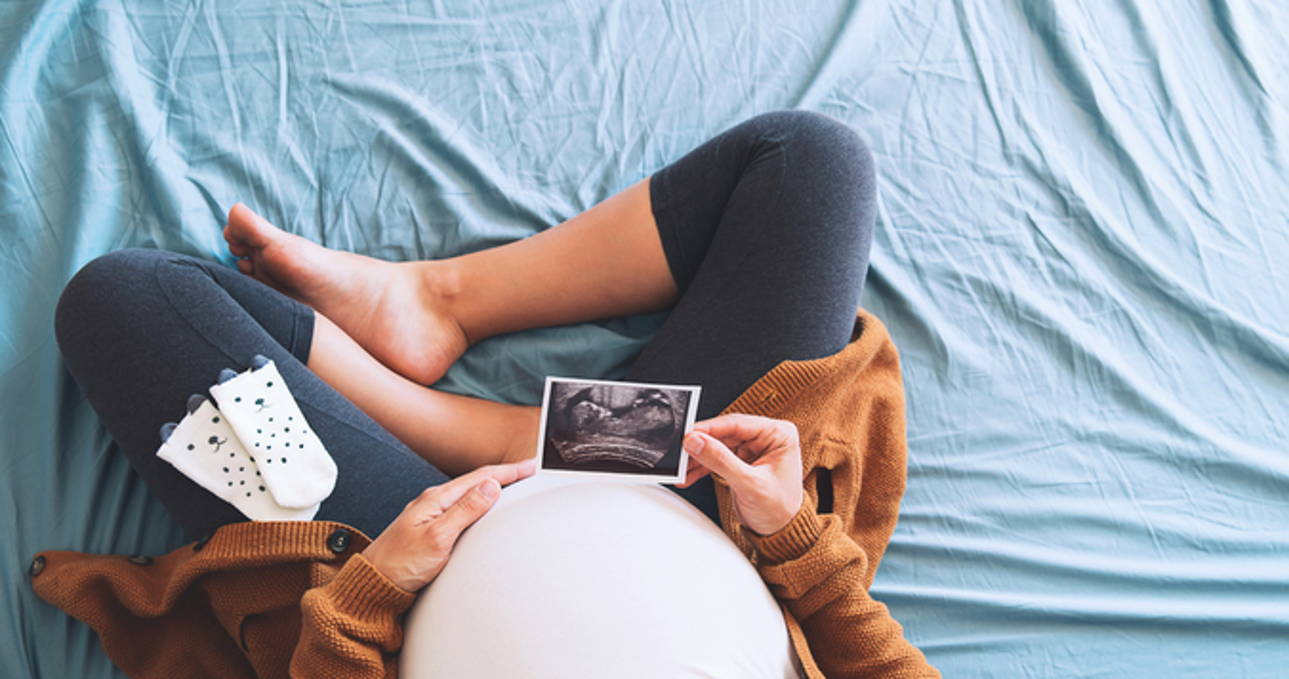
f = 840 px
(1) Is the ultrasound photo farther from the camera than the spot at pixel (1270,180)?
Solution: no
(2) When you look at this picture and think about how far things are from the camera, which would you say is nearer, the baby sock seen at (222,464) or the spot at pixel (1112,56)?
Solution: baby sock seen at (222,464)
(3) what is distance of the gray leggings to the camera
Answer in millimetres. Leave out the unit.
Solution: 677
